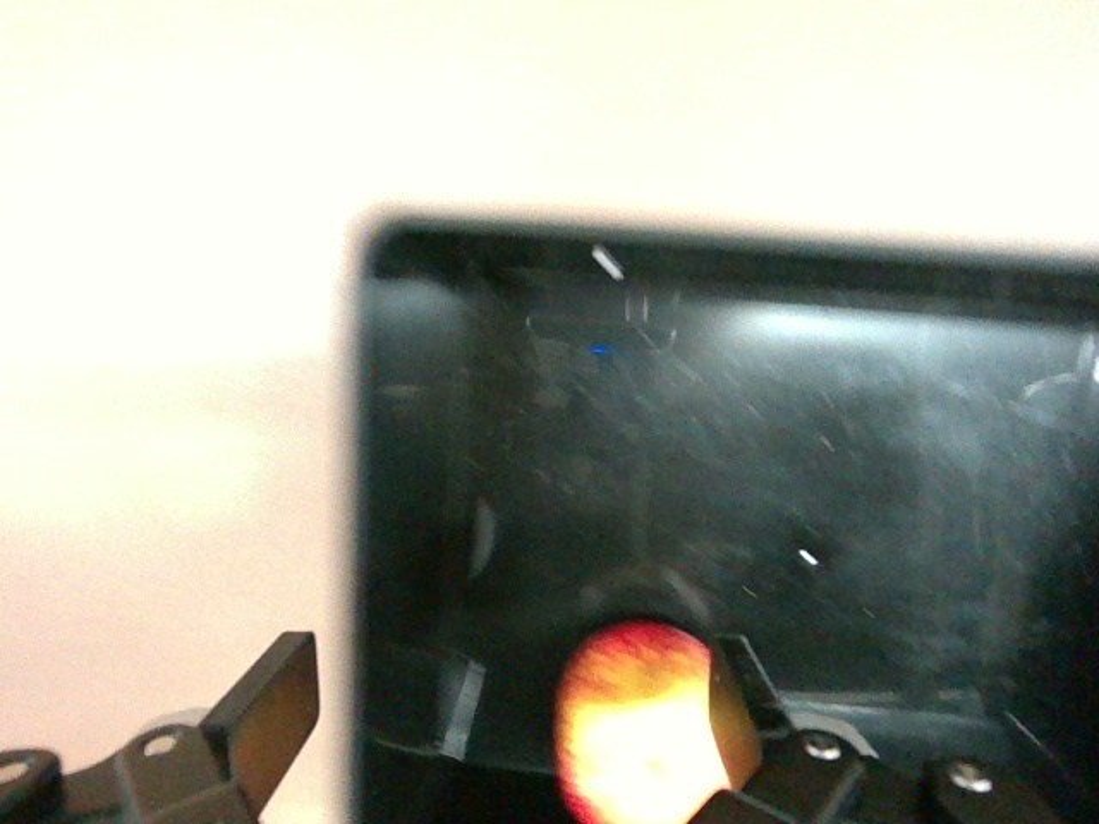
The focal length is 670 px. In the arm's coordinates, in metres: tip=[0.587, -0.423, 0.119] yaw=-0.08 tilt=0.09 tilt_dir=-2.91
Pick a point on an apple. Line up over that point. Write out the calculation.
Apple: at (649, 721)
Spot straight below the gripper: (554, 534)
Error right in the picture: about 0.037 m
Error up in the picture: about -0.049 m
Picture right, in the arm's axes = (cos(yaw), sin(yaw)) = (cos(-0.08), sin(-0.08)) = (0.997, -0.080)
Picture up, in the arm's axes = (-sin(yaw), cos(yaw)) = (0.080, 0.997)
Move = error right * picture right + error up * picture up = 0.037 * (0.997, -0.080) + (-0.049) * (0.080, 0.997) = (0.033, -0.052) m
Goal = tip + move = (0.587, -0.423) + (0.033, -0.052) = (0.620, -0.475) m
Length of the move = sqrt(0.033^2 + (-0.052)^2) = 0.062 m
Lined up already (within 0.02 m)? 0.062 >= 0.02, so no
